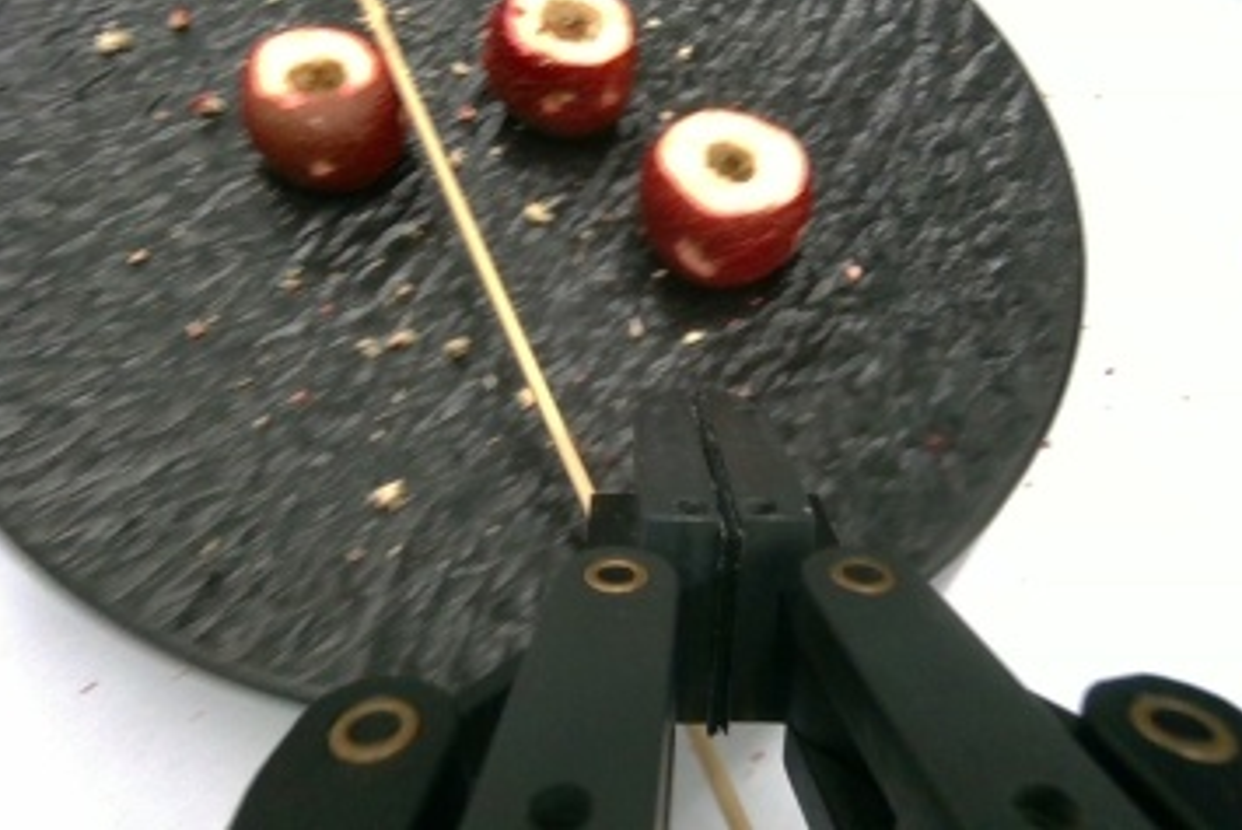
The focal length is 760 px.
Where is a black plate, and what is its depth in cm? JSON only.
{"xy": [169, 457], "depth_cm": 11.3}
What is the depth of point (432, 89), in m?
0.160
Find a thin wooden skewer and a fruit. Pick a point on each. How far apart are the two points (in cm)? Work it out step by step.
Thin wooden skewer: at (411, 92), depth ~ 15.4 cm
Fruit: at (725, 166), depth ~ 13.8 cm
Offset across the image ~ 6.5 cm
Depth offset = 15.4 - 13.8 = 1.6 cm
Total distance = sqrt(offset across the image**2 + depth offset**2) = sqrt(6.5**2 + 1.6**2) = 6.7 cm
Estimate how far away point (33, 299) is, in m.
0.121
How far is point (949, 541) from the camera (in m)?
0.111
